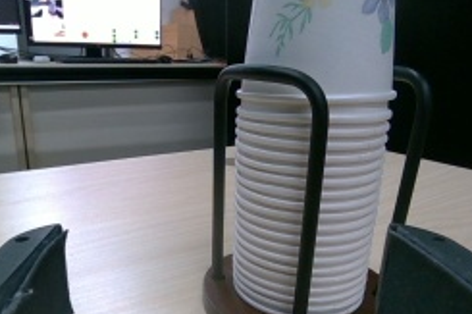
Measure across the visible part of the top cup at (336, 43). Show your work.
True size ~ 6.0 cm
Endpoints: (247, 43), (392, 43)
Size in pixels = 392 - 247 = 145 px
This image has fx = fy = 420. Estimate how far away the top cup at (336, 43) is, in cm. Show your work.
Distance = focal length * true size / size in pixels = 420 * 6.0 / 145 = 17.4 cm
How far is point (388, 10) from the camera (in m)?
0.17
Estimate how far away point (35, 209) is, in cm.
38.2
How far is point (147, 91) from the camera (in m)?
1.72
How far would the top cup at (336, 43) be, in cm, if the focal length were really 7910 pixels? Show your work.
Distance = focal length * true size / size in pixels = 7910 * 6.0 / 145 = 327.3 cm
